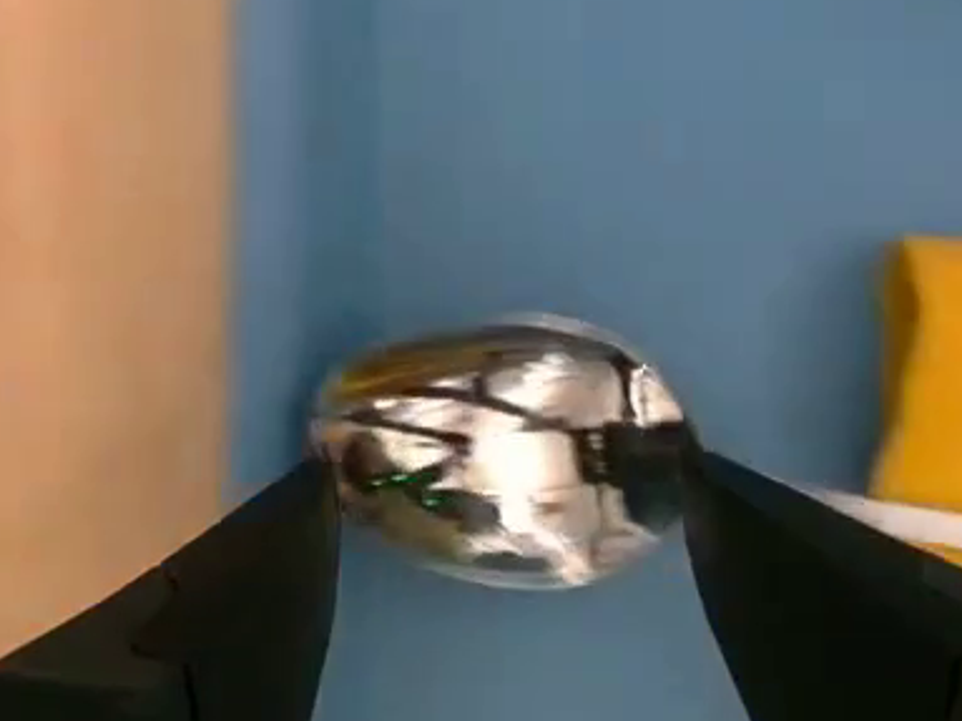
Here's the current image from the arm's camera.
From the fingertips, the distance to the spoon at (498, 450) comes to 0.5 centimeters.
